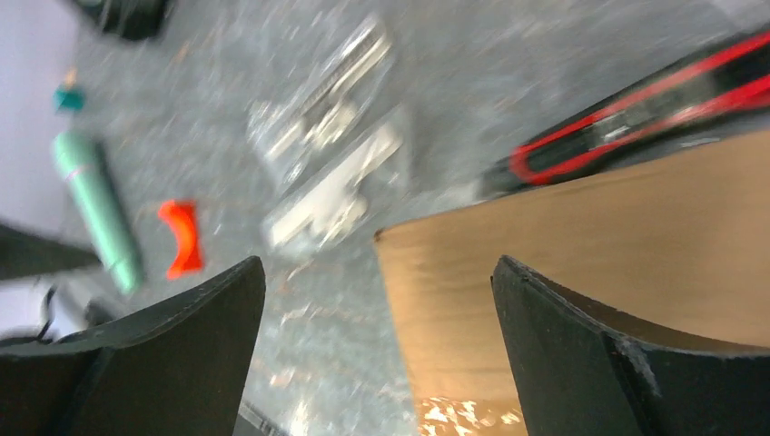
Operator: Which sideways direction should the gripper take to stay clear of the red-and-black utility knife at (712, 86)?
Robot: left
Operator: To line up with the box at (646, 233), should the gripper sidestep left or right?
Robot: right
Operator: Based on this photo, does the end effector appear left of the plastic bag at (360, 183)?
Robot: no
Operator: To reach the plastic bag at (360, 183), which is stationary, would the red-and-black utility knife at (712, 86) move closer to the camera or farther from the camera?
Robot: farther
Operator: To get the box at (646, 233) over to the plastic bag at (360, 183), would it have to move closer to the camera or farther from the camera?
Robot: farther
Operator: is the plastic bag at (360, 183) down or up from the red-and-black utility knife at (712, 86) in the frame
Robot: down
Operator: In the wrist camera image, which vertical direction is the red-and-black utility knife at (712, 86) from the box at (646, 233)? Reply with down or up.
Robot: up
